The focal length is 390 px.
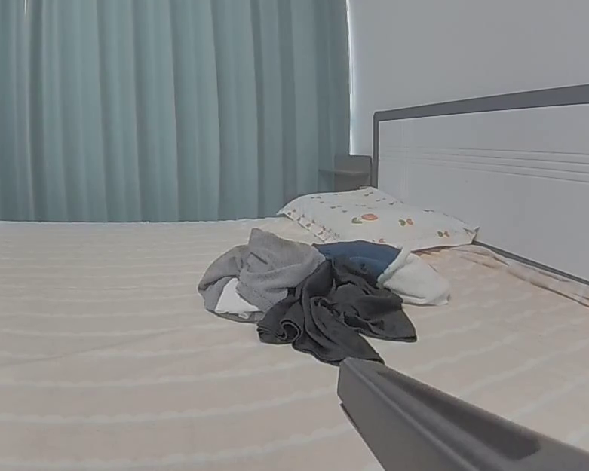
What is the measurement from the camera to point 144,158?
1789 millimetres

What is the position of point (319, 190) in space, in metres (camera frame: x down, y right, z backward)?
(-0.239, 0.137, -2.159)

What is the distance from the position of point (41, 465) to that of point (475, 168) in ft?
4.21

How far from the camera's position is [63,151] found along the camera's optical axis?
5.430ft

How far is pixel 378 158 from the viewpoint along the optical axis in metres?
1.78

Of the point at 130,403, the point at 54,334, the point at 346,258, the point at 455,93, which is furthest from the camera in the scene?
the point at 455,93

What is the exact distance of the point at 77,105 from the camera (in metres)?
1.63

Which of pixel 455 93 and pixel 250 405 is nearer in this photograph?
pixel 250 405

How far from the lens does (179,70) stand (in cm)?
174.2

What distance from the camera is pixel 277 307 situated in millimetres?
709

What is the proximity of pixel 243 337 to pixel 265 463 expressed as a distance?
0.28 metres

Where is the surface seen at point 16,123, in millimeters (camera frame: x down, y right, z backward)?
(-542, -1342, -1537)

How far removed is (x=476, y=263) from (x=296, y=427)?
84.5cm

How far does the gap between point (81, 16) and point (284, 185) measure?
1.38 metres

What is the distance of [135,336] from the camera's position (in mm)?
629

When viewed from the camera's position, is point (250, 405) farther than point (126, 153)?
No

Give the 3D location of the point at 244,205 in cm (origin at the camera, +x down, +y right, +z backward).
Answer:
(-15.2, -24.8, -200.1)

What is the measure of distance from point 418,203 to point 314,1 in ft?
3.94

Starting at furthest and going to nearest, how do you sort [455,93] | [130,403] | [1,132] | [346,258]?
1. [1,132]
2. [455,93]
3. [346,258]
4. [130,403]

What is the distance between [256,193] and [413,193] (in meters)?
0.80

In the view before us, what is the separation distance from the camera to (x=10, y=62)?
146.0 centimetres

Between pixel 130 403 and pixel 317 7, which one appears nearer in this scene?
pixel 130 403

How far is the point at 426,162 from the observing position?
1.45m
